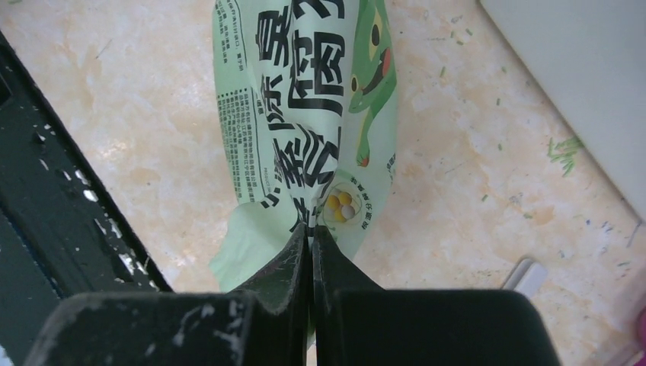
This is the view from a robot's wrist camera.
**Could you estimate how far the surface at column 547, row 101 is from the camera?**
26.7 centimeters.

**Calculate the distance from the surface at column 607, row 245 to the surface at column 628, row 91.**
12.6 centimeters.

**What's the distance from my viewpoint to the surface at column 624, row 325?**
26.3 centimeters.

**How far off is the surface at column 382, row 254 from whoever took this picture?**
26.0 centimeters.

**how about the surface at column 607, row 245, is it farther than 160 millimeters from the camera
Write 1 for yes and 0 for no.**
1

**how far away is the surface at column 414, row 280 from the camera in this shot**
26.0 centimeters.

